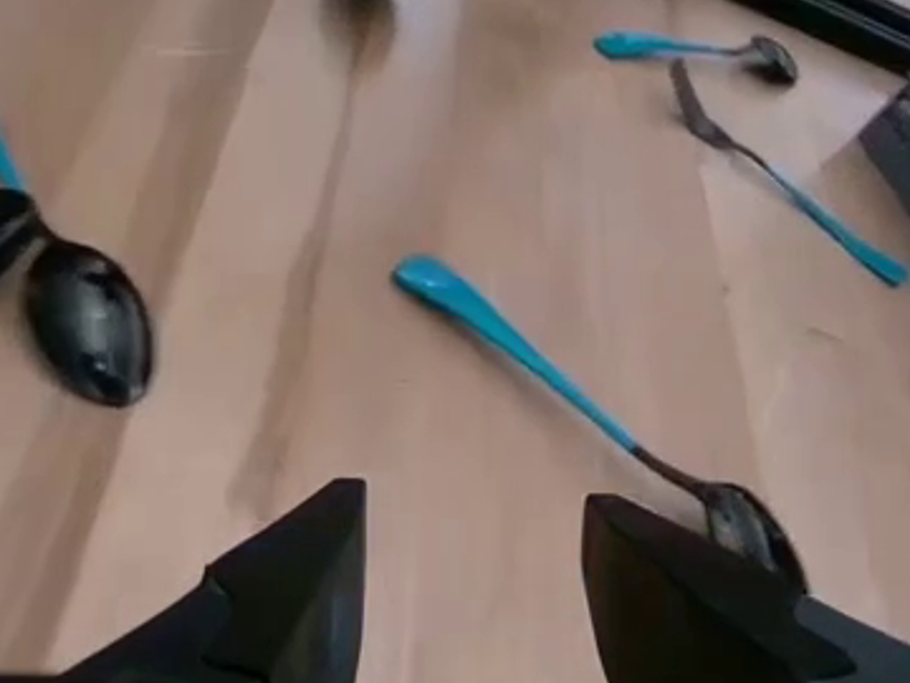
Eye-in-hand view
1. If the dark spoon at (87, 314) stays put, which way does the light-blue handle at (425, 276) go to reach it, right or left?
left
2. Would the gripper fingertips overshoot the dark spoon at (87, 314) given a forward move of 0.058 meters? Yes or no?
no
